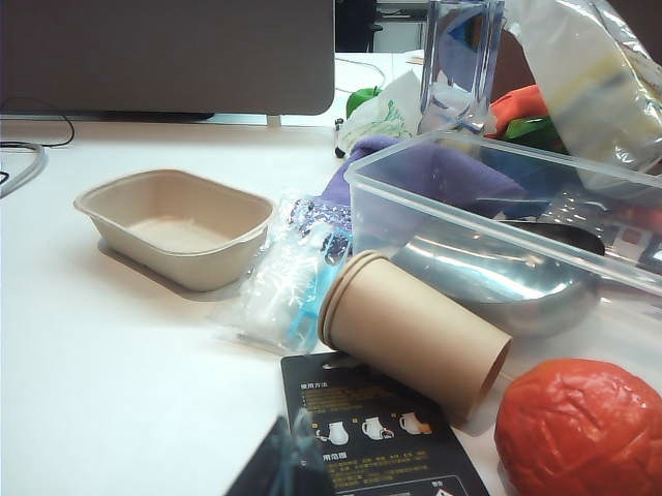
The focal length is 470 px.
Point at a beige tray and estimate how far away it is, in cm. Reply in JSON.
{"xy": [197, 229], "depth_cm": 47.6}
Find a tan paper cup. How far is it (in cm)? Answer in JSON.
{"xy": [383, 315], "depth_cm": 27.2}
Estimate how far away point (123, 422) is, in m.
0.28
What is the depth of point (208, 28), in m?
0.70
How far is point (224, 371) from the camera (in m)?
0.31
